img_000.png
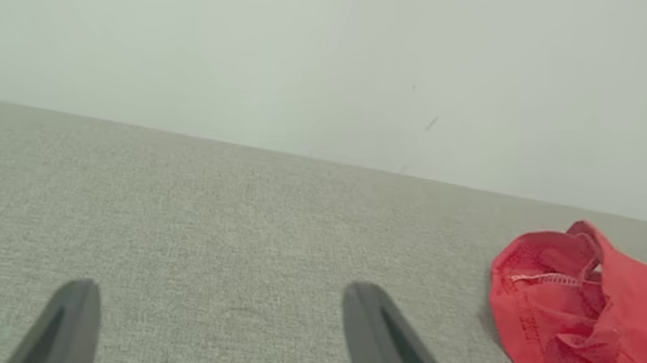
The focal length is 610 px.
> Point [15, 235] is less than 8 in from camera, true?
nope
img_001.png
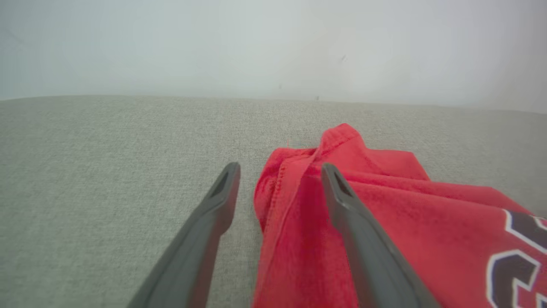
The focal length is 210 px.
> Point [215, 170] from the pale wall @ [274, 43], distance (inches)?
11.9
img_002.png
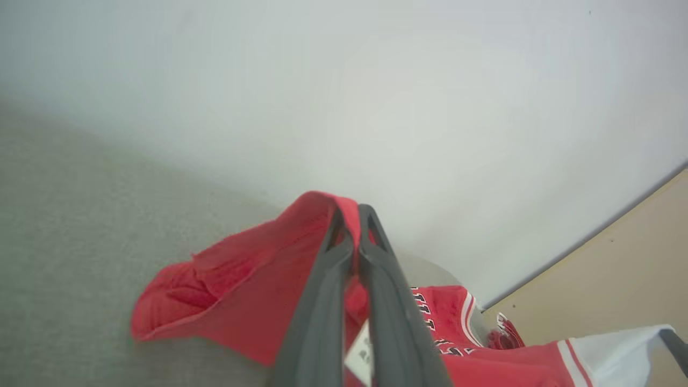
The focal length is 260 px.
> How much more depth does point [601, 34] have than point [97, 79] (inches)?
7.4
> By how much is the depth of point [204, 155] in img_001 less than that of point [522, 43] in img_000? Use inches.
20.2
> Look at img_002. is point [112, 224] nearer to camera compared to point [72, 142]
yep
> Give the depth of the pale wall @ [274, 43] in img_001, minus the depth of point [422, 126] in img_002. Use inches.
-7.9
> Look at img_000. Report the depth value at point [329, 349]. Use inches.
10.6
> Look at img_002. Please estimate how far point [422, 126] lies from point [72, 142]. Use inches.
22.1
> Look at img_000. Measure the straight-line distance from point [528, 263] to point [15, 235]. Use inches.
10.8
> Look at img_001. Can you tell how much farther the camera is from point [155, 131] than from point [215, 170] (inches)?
1.0
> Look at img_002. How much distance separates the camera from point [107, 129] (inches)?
15.8
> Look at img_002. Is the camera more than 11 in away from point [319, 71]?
yep
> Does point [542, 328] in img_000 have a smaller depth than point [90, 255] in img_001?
nope
